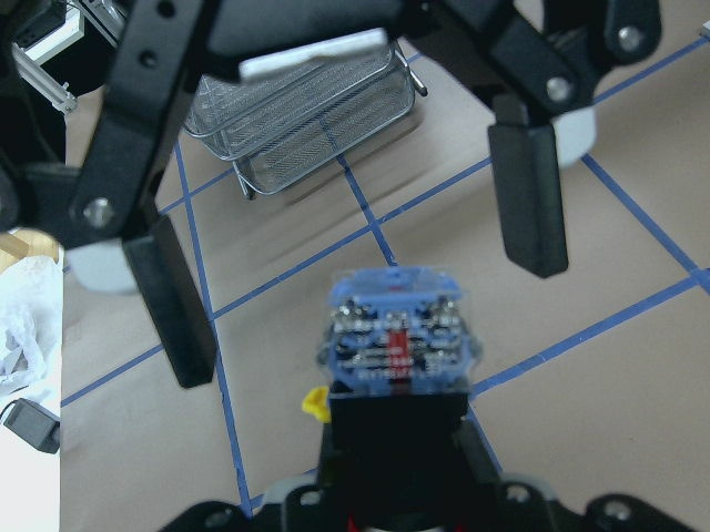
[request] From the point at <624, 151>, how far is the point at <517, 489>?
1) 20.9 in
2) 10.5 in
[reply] 1) 20.9 in
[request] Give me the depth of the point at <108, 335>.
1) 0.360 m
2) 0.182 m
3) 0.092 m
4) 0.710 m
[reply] 4) 0.710 m
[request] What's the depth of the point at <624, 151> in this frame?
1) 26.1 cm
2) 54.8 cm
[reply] 2) 54.8 cm
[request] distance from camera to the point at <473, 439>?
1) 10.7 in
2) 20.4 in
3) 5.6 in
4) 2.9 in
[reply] 3) 5.6 in
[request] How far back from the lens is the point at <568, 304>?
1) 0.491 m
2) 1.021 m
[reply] 1) 0.491 m
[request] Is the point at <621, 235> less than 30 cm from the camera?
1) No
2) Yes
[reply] 1) No
